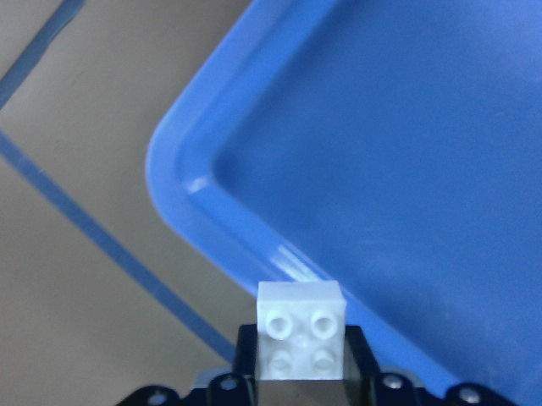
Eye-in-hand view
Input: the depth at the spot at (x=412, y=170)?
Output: around 8 in
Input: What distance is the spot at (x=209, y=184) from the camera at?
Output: around 8 in
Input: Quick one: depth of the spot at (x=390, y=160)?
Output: around 8 in
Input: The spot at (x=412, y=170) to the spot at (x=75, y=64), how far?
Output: around 8 in
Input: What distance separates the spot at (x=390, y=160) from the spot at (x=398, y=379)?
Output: around 5 in
